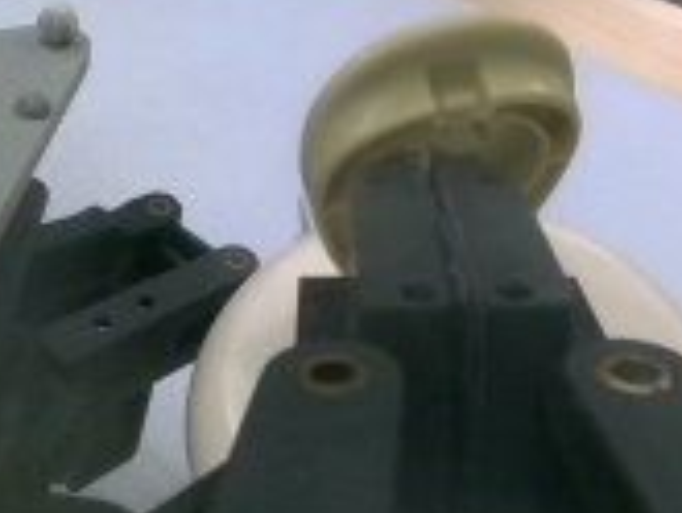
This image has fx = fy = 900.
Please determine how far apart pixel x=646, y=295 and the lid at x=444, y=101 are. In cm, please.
4.7 cm
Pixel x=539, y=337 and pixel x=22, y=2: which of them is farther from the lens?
pixel x=22, y=2
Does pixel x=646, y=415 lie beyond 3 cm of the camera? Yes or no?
yes
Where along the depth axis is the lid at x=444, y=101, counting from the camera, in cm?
10.3 cm
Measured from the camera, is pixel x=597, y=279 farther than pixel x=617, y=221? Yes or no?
no
